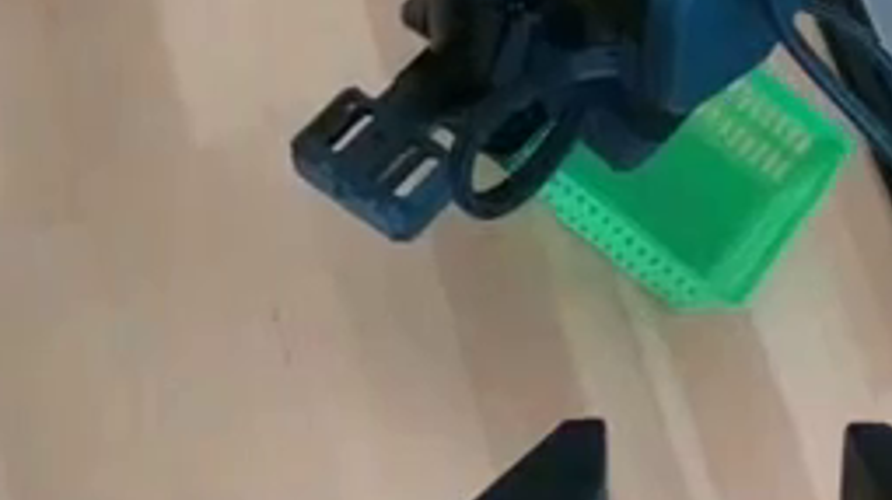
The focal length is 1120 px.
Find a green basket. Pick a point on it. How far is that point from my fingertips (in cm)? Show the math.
Where the fingertips would meet: at (720, 464), depth ~ 10.9 cm
Green basket: at (694, 222), depth ~ 54.1 cm
Ahead = object depth - fingertip depth = 54.1 - 10.9 = 43.2 cm
Right of the fingertips ~ 2.9 cm
Down from the fingertips ~ -4.4 cm
Total distance = sqrt(ahead**2 + right**2 + down**2) = sqrt(43.2**2 + 2.9**2 + (-4.4)**2) = 43.5 cm
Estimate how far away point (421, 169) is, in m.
0.39
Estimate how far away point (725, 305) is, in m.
0.54
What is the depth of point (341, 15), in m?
0.54
